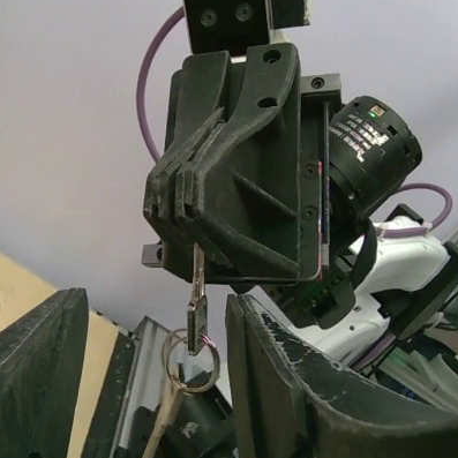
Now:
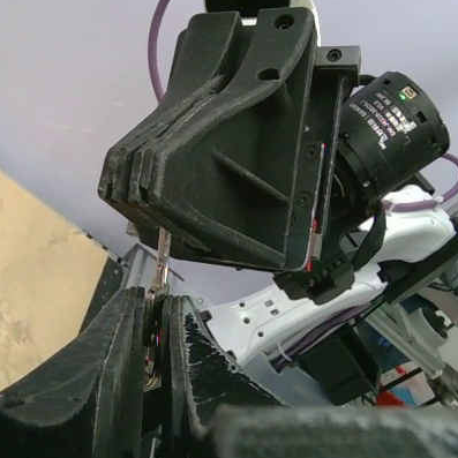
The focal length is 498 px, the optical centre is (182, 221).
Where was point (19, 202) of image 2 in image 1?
[29, 287]
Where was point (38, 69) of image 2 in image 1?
[39, 162]
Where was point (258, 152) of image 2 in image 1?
moved
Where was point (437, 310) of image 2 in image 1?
[456, 354]
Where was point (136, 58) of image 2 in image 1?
[128, 142]
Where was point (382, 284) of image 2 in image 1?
[384, 320]
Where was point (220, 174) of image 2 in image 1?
moved
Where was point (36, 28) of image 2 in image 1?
[34, 126]
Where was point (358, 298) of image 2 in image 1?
[360, 342]
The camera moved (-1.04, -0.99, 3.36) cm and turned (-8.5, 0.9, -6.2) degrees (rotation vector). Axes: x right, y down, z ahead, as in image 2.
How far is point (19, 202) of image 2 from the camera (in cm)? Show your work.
Match in image 1: (29, 287)
Lens distortion: small
With the camera's turn undone = (29, 287) rotated by (8.5, -0.9, 6.2) degrees = (19, 196)
Disparity in y = 196 - 202 = -6 px, too small to triangulate
Estimated depth: about 67.5 cm
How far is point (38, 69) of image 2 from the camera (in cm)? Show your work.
Match in image 1: (39, 162)
Lens distortion: small
With the camera's turn undone = (39, 162) rotated by (8.5, -0.9, 6.2) degrees = (37, 69)
Disparity in x = 37 - 38 = -1 px, too small to triangulate
Estimated depth: about 66.9 cm
